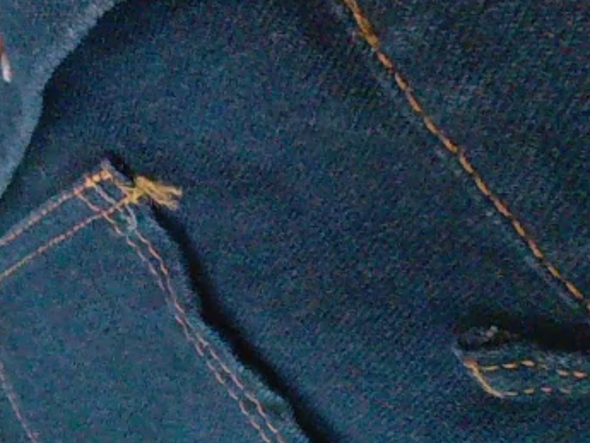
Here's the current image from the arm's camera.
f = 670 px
Query: For the slowest grab of the pocket at (x=159, y=435), should the gripper parked at the left or right edge of the picture be used?
a. left b. right
Result: b. right
Query: If the rule is 'grab the pocket at (x=159, y=435) unless it is closer to the camera than the denim at (x=464, y=41)', should the pocket at (x=159, y=435) be grabbed?
a. yes b. no
Result: a. yes
Query: To keep a tool well away from the pocket at (x=159, y=435), on which side of the denim at (x=464, y=41) should it wait, right or left in the image?
a. right b. left
Result: a. right
